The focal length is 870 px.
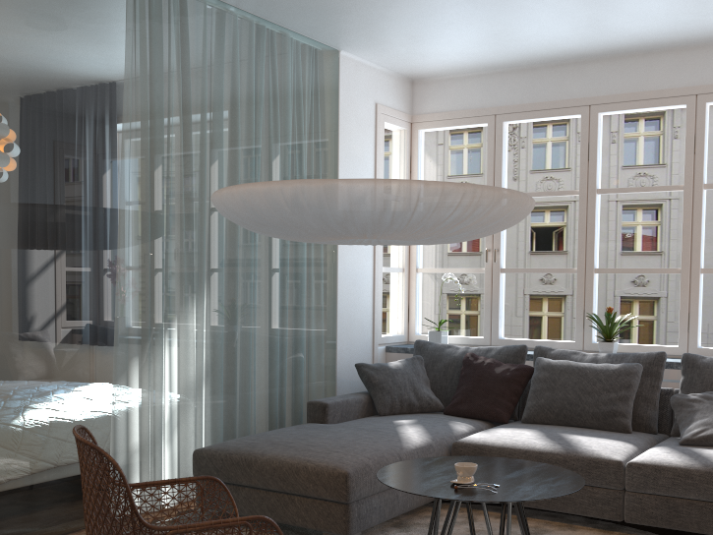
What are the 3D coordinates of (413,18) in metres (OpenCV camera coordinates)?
(0.33, -1.43, 5.14)

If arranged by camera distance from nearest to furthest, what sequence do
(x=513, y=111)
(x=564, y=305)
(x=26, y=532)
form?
(x=26, y=532) < (x=513, y=111) < (x=564, y=305)

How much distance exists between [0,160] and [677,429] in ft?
12.1

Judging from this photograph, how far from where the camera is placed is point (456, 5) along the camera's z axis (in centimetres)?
489

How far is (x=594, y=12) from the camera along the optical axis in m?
4.95

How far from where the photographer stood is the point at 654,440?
15.5 feet

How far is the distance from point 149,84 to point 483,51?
2.34m

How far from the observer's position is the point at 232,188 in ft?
11.8

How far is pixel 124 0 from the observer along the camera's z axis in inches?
171

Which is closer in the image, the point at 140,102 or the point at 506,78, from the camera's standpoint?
the point at 140,102

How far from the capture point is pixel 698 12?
4905 mm

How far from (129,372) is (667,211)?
194 ft

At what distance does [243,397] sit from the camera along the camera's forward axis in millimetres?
5030

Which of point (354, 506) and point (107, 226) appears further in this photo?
point (107, 226)

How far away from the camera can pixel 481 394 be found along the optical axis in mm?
5297

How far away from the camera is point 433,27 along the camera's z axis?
5.30 metres

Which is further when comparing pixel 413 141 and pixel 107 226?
pixel 413 141

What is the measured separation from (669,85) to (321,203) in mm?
3210

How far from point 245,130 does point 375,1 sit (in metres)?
1.01

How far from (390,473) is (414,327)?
3.08m

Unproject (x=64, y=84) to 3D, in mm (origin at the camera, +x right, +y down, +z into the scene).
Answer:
(-1310, -817, 4048)

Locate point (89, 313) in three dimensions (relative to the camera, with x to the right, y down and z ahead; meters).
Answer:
(-1.25, 0.22, 4.13)

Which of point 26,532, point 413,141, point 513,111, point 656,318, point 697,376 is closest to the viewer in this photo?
point 26,532
